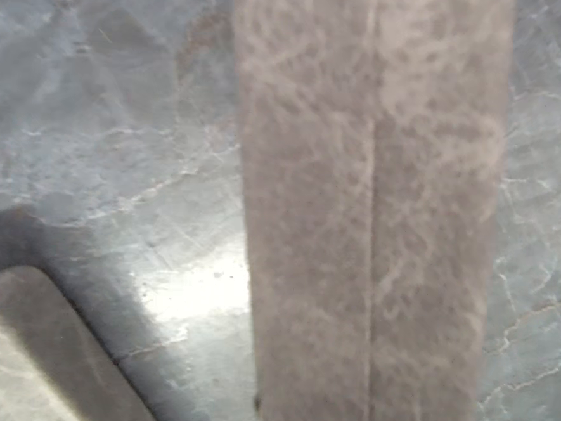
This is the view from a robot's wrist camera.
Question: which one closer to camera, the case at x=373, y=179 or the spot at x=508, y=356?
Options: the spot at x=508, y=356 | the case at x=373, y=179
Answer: the case at x=373, y=179

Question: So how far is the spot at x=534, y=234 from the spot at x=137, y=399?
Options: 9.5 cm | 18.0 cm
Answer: 18.0 cm

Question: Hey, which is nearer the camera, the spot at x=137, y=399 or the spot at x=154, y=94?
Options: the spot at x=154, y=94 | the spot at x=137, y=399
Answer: the spot at x=154, y=94

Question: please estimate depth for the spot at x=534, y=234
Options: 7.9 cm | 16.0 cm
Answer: 16.0 cm

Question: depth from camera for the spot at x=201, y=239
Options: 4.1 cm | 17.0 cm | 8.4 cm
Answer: 17.0 cm

